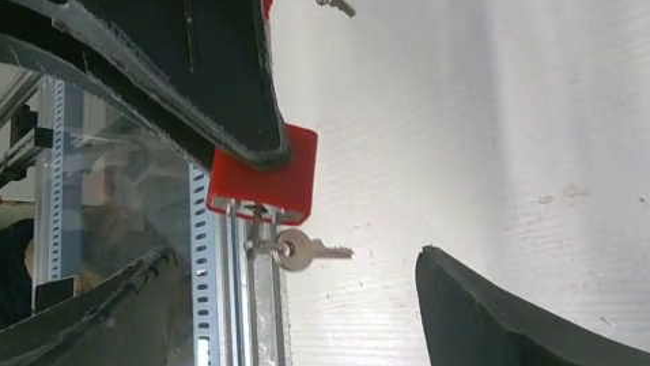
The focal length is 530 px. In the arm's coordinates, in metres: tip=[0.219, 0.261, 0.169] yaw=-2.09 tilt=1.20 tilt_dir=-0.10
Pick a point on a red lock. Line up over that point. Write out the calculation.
Red lock: at (282, 193)
Spot straight below the gripper: (529, 265)
Offset right in the picture ≈ -0.016 m
Offset up in the picture ≈ 0.021 m
Picture right, in the arm's axes = (cos(yaw), sin(yaw)) = (cos(-2.09), sin(-2.09)) = (-0.496, -0.868)
Picture up, in the arm's axes = (-sin(yaw), cos(yaw)) = (0.868, -0.496)
Move = offset right · picture right + offset up · picture up = -0.016 · (-0.496, -0.868) + 0.021 · (0.868, -0.496) = (0.026, 0.003) m
New position = tip + move = (0.219, 0.261) + (0.026, 0.003) = (0.245, 0.264) m
Distance to move = √(0.026² + 0.003²) = 0.026 m
Lined up to begin with (within 0.02 m)? 0.026 ≥ 0.02, so no
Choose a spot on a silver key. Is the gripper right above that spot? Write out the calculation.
Silver key: at (297, 251)
Spot straight below the gripper: (529, 265)
Offset right in the picture ≈ -0.018 m
Offset up in the picture ≈ 0.003 m
Picture right, in the arm's axes = (cos(yaw), sin(yaw)) = (cos(-2.09), sin(-2.09)) = (-0.496, -0.868)
Picture up, in the arm's axes = (-sin(yaw), cos(yaw)) = (0.868, -0.496)
Move = offset right · picture right + offset up · picture up = -0.018 · (-0.496, -0.868) + 0.003 · (0.868, -0.496) = (0.012, 0.014) m
New position = tip + move = (0.219, 0.261) + (0.012, 0.014) = (0.231, 0.275) m
Distance to move = √(0.012² + 0.014²) = 0.018 m
Lined up (within 0.02 m)? 0.018 < 0.02, so yes
